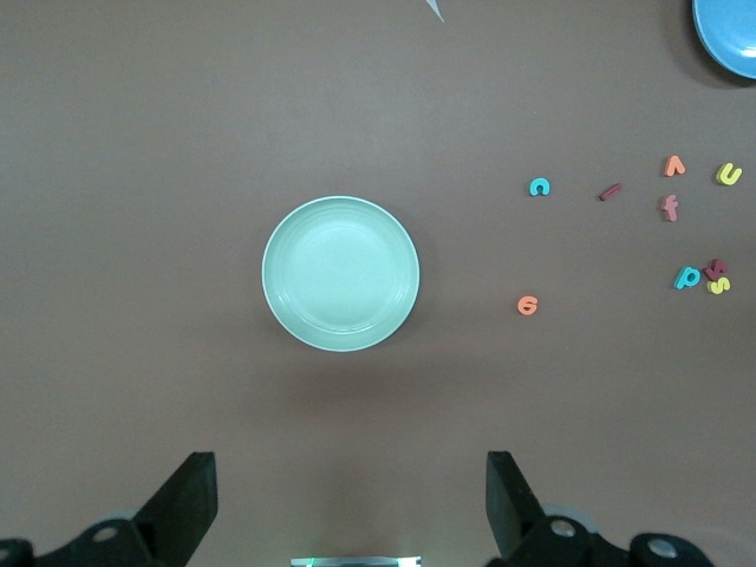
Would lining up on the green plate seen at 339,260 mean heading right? no
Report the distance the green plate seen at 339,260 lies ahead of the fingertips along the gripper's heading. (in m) 0.432 metres
